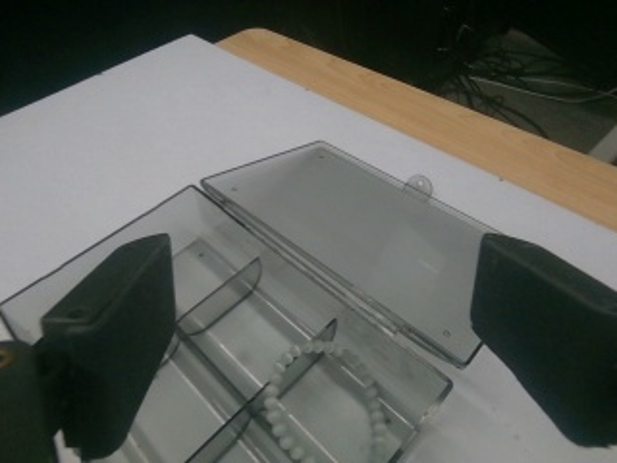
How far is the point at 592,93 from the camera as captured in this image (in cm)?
161.8

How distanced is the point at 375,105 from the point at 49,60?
42.3 centimetres

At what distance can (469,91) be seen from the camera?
1.639 m

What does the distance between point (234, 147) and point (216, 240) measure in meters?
0.112

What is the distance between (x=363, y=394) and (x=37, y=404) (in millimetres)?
184

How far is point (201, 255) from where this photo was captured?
27.4 centimetres

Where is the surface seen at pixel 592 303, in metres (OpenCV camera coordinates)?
(0.046, 0.012, 0.071)

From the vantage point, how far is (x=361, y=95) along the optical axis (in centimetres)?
43.8

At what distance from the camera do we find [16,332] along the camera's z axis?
190 mm

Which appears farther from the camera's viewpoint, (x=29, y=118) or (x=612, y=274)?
(x=29, y=118)

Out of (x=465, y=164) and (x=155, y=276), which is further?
(x=465, y=164)

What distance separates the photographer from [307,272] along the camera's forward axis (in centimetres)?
21.2

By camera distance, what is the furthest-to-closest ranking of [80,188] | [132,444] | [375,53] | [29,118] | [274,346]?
[375,53], [29,118], [80,188], [274,346], [132,444]

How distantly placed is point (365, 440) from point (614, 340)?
0.500 feet

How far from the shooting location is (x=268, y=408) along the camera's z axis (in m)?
0.194

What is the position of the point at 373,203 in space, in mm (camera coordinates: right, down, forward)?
(45, -20, 303)

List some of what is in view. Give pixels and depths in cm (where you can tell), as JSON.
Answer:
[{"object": "box", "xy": [238, 338], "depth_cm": 23.0}, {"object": "white bead bracelet", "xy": [274, 384]}, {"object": "lid", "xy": [353, 232], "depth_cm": 28.5}]

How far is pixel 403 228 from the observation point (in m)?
0.287
